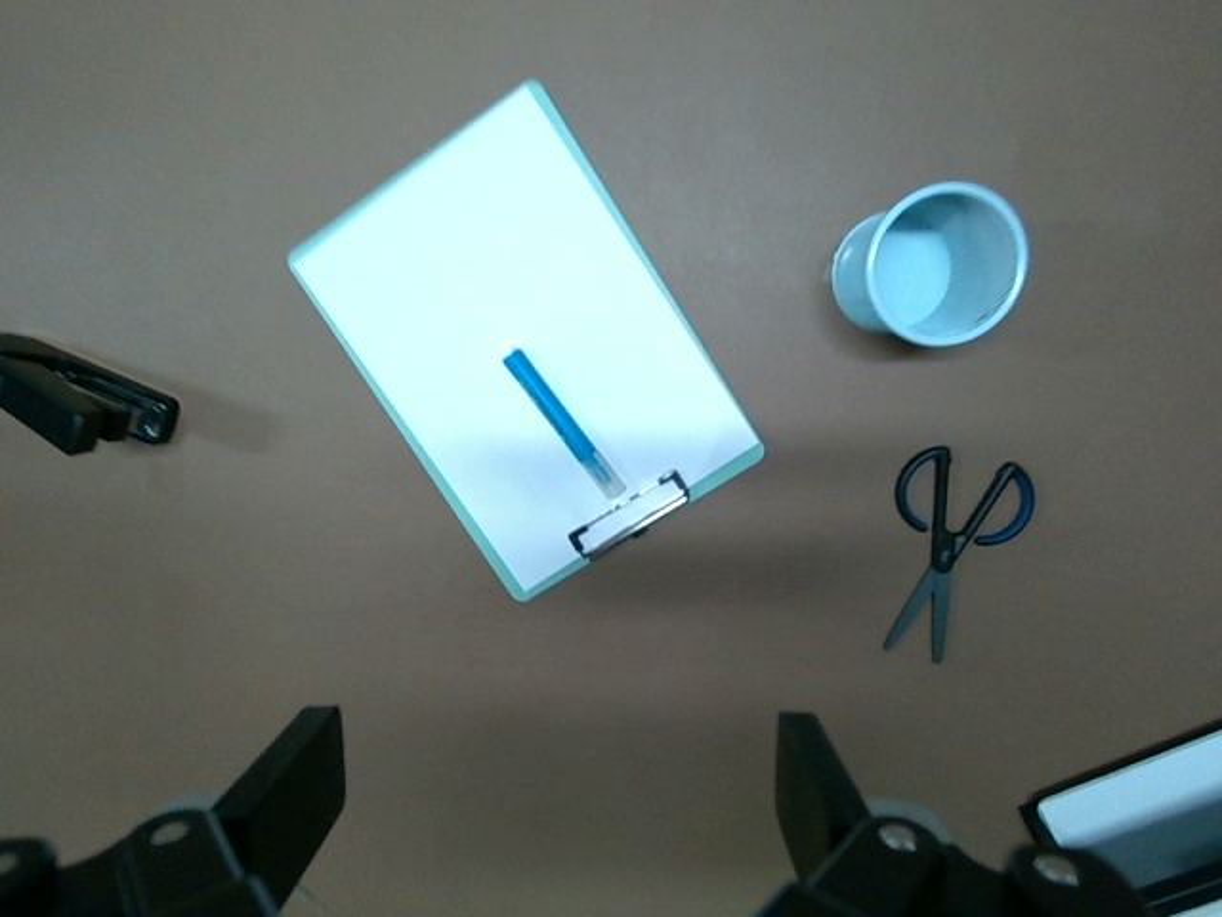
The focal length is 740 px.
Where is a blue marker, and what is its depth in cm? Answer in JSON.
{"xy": [520, 363], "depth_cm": 52.5}
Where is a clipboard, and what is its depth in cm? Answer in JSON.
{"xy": [493, 249], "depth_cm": 52.6}
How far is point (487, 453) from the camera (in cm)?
55.2
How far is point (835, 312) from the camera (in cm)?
51.8
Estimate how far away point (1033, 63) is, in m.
0.481
